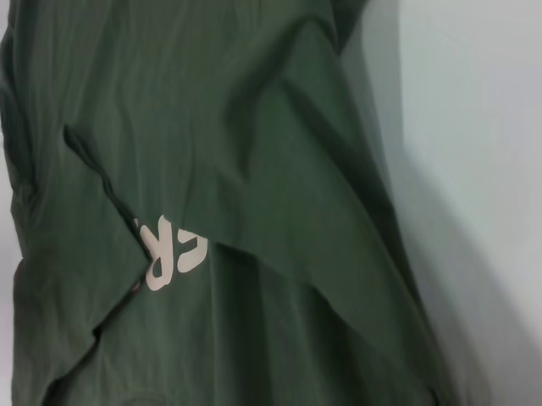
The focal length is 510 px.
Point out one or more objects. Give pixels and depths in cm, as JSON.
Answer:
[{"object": "lettering", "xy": [169, 251], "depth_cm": 34.5}]

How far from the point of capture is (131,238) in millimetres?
376

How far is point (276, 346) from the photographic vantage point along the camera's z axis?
267 mm

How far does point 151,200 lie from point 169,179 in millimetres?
38

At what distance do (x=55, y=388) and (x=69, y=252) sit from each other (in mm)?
114

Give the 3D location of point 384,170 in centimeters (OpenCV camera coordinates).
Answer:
(5.2, -1.7, 24.5)

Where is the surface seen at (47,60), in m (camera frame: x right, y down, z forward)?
(-0.230, -0.146, 0.522)

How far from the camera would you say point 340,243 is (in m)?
0.231

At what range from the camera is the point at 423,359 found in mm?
205

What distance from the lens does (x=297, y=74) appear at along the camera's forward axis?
261 mm

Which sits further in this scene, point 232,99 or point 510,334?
point 232,99

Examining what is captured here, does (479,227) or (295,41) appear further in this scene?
(295,41)

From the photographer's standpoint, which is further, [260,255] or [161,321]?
[161,321]

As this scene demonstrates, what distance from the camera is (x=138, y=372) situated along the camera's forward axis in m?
0.349

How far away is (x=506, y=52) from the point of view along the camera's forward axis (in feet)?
0.701

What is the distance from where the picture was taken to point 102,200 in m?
0.411

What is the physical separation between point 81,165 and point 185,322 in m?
0.188

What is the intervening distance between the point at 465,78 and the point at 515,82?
0.021m
